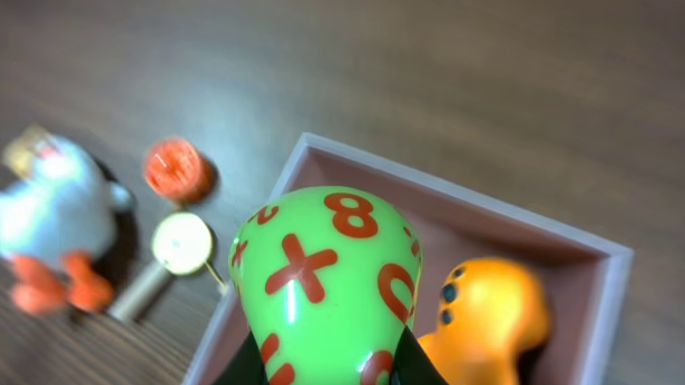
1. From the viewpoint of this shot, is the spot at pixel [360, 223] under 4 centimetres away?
No
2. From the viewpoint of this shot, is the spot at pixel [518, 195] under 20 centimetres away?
No
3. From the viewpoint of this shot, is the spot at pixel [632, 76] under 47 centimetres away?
Yes
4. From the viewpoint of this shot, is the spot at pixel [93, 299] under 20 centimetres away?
No
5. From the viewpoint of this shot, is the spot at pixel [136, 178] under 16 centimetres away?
No
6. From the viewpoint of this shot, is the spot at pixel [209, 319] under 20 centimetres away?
No
